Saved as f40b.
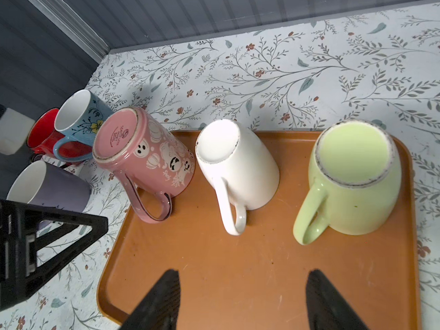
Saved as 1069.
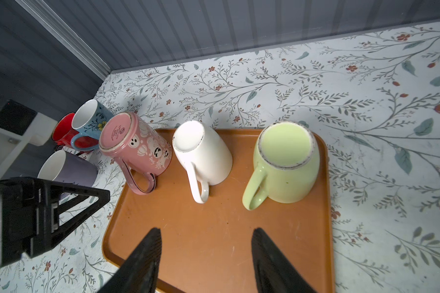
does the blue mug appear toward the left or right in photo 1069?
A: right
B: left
B
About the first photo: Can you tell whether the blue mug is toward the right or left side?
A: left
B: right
A
